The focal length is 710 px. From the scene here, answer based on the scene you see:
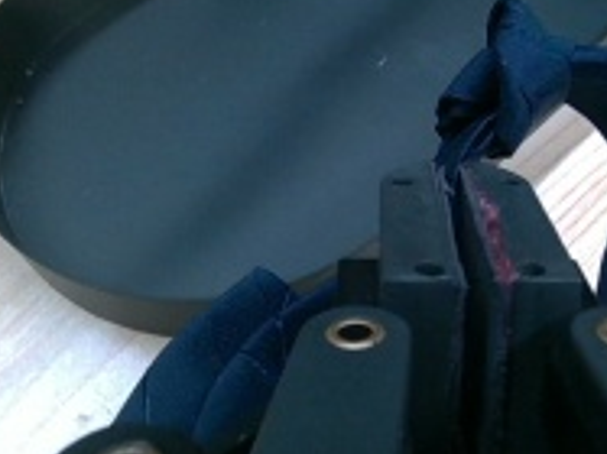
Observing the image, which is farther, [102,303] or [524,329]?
[102,303]

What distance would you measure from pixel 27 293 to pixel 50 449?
0.156ft

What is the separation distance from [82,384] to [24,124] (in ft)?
0.310

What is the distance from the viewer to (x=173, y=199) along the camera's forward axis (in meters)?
0.233

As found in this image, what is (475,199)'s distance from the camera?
9.6 centimetres

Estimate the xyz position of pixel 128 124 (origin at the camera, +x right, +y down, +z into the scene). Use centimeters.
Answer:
(-5.9, -3.5, 24.7)

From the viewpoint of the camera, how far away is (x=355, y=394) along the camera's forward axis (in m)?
0.064

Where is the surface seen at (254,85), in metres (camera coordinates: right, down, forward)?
(-0.017, -0.050, 0.251)

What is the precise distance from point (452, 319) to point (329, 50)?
0.632 feet

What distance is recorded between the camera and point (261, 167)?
236 mm

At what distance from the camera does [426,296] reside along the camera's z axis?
7.9 centimetres

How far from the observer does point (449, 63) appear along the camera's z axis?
251 mm

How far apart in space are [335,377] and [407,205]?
3.6cm

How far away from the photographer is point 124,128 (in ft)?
0.808

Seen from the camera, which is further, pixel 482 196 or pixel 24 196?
pixel 24 196

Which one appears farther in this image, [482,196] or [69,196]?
[69,196]

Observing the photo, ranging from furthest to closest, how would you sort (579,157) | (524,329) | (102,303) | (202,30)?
1. (202,30)
2. (579,157)
3. (102,303)
4. (524,329)

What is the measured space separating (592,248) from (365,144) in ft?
0.268

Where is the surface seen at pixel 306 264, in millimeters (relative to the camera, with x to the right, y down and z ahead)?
(2, 11, 220)

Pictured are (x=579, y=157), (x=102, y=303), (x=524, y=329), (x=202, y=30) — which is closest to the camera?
(x=524, y=329)

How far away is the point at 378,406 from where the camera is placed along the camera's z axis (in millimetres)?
61

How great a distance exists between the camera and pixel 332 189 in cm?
23.1

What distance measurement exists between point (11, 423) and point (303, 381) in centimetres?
16.6
